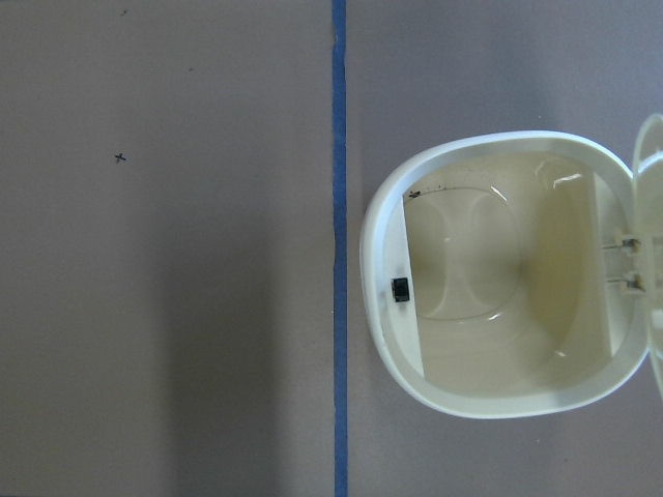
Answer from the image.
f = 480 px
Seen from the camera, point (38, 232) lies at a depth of 372 millimetres.
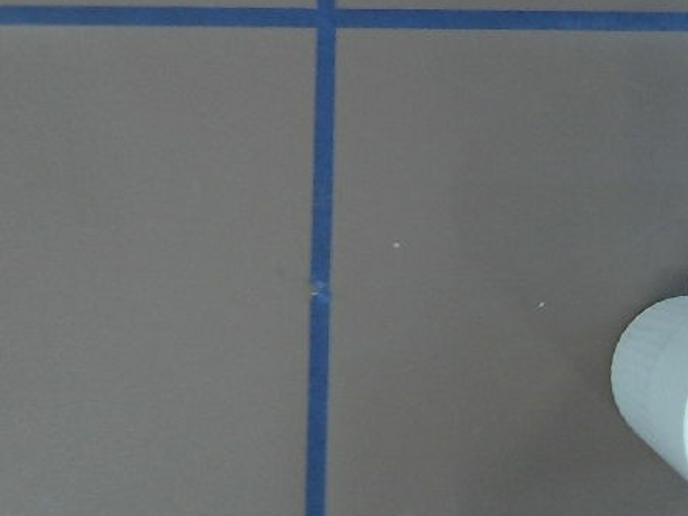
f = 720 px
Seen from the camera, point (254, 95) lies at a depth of 357 millimetres.
